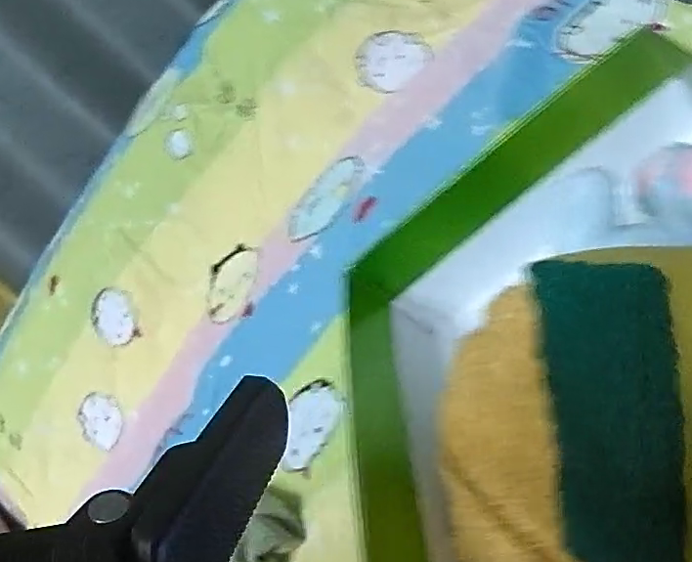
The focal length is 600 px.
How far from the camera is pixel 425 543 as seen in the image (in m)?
0.218

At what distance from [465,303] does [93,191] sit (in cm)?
59.7

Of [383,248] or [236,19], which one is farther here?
[236,19]

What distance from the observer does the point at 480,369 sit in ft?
0.702

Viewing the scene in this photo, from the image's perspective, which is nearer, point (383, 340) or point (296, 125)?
point (383, 340)

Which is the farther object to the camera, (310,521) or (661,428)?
(310,521)

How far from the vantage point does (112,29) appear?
977 mm

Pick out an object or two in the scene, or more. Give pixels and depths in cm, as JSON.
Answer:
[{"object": "green-rimmed white box", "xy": [369, 408], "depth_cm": 25.8}, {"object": "orange plush", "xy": [493, 457], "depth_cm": 20.4}, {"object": "striped cartoon blanket", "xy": [239, 172], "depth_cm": 67.6}]

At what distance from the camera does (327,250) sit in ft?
1.712

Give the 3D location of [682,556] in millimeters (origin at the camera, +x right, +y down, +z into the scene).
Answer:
(65, 60, 103)

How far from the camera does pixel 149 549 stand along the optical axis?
0.236 ft

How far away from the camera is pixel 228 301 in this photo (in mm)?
655

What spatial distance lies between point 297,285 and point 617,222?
1.202ft

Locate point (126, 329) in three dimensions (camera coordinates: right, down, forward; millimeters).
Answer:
(-273, 63, 711)

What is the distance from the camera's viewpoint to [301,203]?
2.064 ft

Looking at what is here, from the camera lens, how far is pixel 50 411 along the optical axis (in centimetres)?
74.5

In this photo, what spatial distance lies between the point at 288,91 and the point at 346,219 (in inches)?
8.11

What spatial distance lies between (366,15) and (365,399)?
1.616ft
